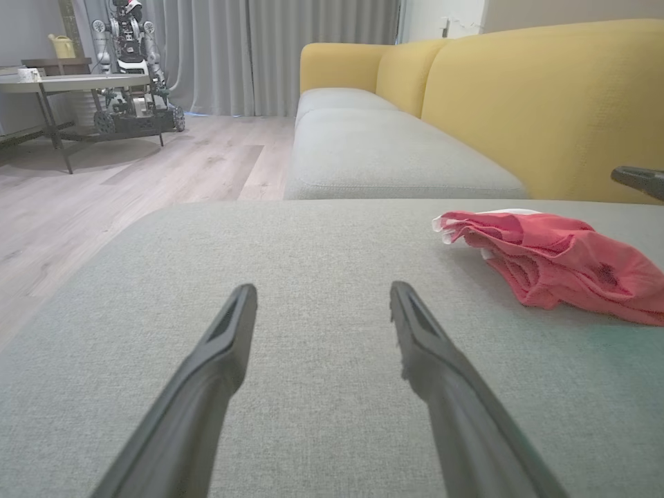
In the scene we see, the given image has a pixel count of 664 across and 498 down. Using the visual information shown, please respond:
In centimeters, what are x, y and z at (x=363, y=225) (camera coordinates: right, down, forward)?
(4.0, -3.2, 44.7)

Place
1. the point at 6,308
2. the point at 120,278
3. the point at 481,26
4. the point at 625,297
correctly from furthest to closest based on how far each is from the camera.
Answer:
the point at 481,26, the point at 6,308, the point at 120,278, the point at 625,297

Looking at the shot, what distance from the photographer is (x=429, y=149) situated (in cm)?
90.0

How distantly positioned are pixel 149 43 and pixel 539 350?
3127 mm

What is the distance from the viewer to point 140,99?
2.54 m

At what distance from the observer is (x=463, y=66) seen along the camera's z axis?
1213 millimetres

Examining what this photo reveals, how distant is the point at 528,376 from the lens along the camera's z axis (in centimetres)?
25.8

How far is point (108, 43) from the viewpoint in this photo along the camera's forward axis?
2282 mm

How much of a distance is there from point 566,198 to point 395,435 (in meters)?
0.74

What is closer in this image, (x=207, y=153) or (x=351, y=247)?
(x=351, y=247)

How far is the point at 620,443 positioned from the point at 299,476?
0.21 m

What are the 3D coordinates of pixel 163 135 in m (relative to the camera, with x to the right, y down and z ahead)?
(-1.336, -0.897, 2.580)

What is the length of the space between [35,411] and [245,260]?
0.21 m

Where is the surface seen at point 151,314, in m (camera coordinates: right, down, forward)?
(-0.163, 0.059, 0.298)

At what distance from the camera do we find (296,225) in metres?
0.45

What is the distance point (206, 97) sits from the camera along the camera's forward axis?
351.9 centimetres

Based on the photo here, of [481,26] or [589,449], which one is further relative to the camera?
[481,26]

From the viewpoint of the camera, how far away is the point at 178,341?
0.896 ft

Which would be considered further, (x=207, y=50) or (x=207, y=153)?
(x=207, y=50)

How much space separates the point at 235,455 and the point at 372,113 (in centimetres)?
140.8

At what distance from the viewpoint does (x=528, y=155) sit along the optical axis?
834 millimetres

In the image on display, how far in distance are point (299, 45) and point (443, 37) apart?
1763mm

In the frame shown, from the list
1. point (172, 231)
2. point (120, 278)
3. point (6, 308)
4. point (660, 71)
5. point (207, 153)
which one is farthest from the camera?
point (207, 153)
